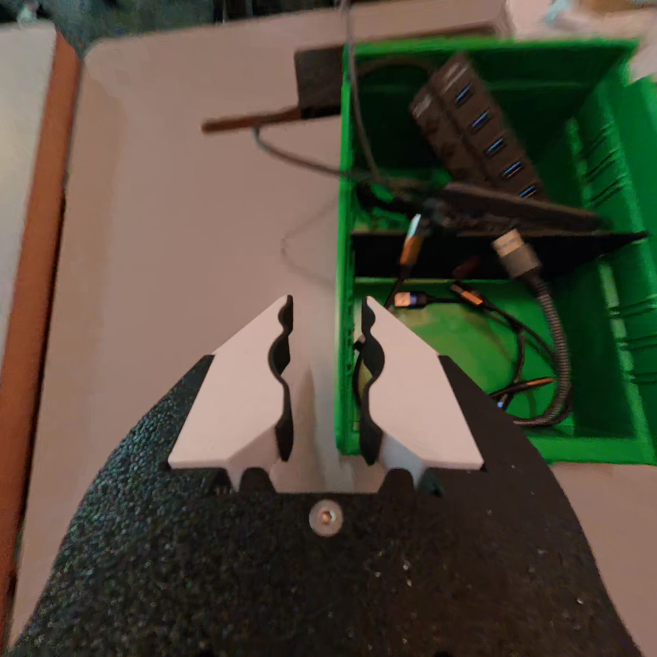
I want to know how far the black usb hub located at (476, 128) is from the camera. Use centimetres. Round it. 21cm
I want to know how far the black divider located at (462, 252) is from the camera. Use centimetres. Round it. 21cm
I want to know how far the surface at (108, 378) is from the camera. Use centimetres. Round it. 26cm
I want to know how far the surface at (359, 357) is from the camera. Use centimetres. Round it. 24cm
